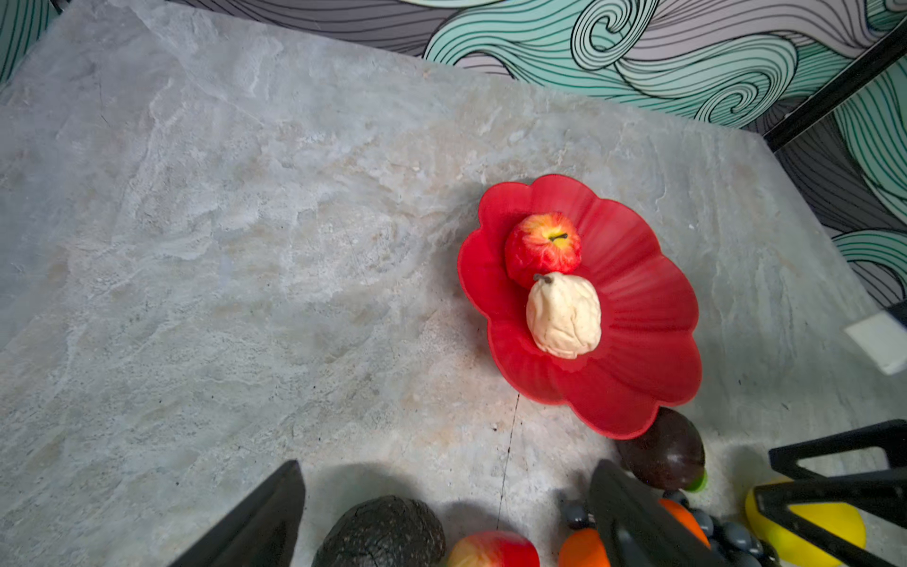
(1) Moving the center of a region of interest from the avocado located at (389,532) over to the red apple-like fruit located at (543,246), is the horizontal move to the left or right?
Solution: Right.
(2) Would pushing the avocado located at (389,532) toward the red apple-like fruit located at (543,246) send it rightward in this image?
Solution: Yes.
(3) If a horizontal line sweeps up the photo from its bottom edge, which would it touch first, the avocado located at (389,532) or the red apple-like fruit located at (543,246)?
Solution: The avocado.
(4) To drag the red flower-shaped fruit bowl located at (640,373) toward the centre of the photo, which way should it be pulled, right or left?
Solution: Left.
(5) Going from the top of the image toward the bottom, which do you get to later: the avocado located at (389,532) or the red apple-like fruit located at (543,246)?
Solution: The avocado.
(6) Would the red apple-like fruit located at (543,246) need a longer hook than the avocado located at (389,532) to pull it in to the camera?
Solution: Yes.
